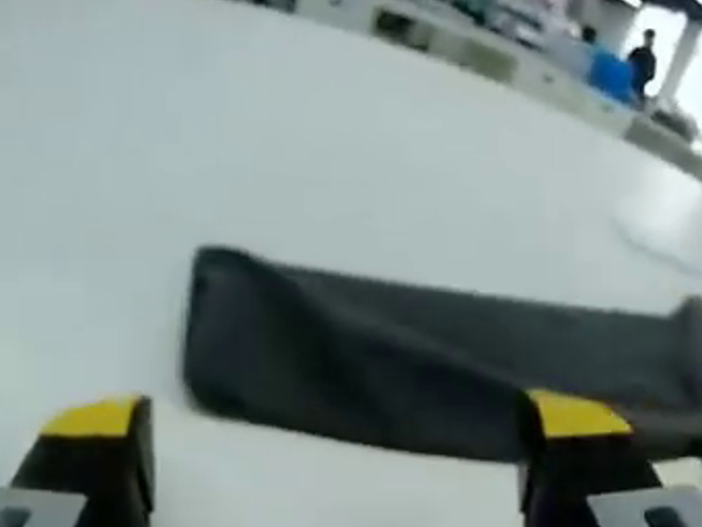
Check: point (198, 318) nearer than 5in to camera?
no
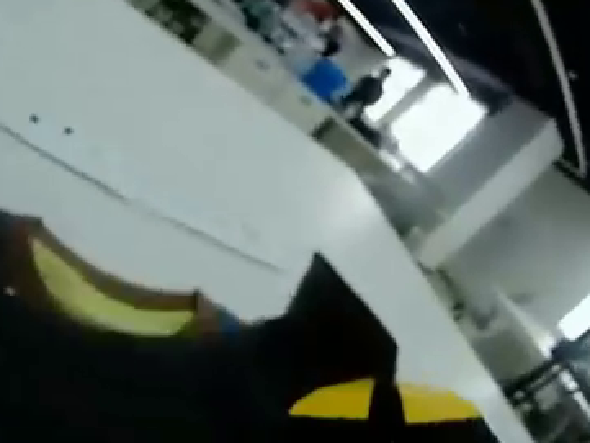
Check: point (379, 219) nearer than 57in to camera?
yes
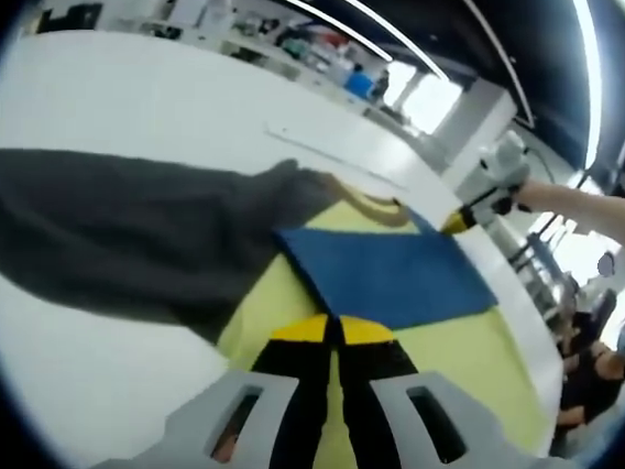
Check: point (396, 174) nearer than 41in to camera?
yes
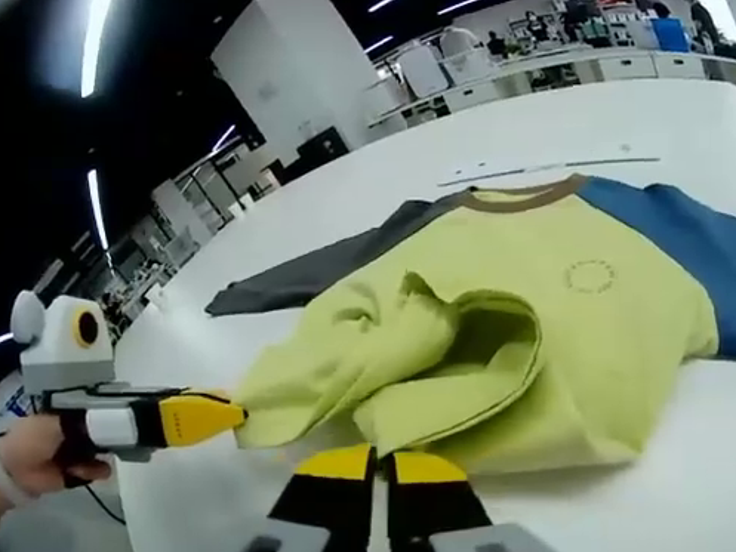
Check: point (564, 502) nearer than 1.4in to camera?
no
